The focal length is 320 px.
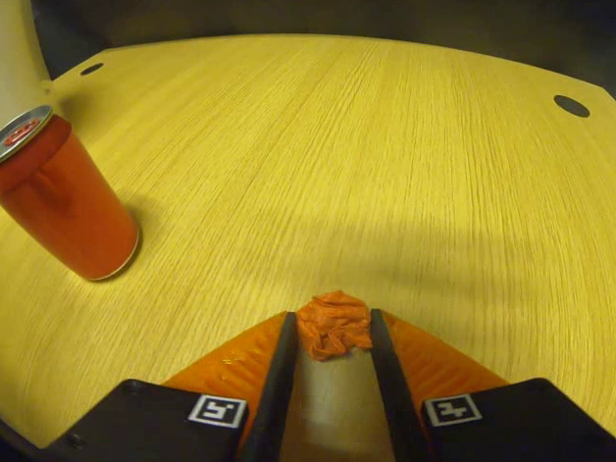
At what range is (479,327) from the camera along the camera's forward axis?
0.482 ft

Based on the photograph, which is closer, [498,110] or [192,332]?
[192,332]

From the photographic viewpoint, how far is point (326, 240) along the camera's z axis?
0.625 ft

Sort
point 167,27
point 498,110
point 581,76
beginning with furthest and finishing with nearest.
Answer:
point 167,27
point 581,76
point 498,110

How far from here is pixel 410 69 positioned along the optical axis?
1.081 ft

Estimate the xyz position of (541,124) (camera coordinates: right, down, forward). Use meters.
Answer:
(0.251, -0.123, 0.249)

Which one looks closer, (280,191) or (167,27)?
(280,191)

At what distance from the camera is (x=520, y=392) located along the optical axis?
0.065 m

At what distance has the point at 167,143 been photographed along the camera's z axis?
0.871 ft

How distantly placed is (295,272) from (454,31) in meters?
0.464

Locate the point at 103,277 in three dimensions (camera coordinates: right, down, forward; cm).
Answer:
(-13.6, 3.9, 17.6)

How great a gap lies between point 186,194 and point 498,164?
0.250 meters

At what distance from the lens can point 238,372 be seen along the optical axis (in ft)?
0.329

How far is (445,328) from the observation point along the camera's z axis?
150mm

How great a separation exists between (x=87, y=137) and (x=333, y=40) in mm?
392

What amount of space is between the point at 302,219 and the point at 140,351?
140mm

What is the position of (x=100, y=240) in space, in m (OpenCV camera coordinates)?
(-0.124, 0.011, 0.158)

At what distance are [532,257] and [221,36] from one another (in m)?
0.614

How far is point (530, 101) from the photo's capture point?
27.8cm

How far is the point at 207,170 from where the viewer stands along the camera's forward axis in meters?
0.237

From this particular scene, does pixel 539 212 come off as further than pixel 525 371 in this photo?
Yes

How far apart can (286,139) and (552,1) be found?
1.497 feet

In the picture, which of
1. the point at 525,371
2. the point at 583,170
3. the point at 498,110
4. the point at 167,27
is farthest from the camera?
the point at 167,27
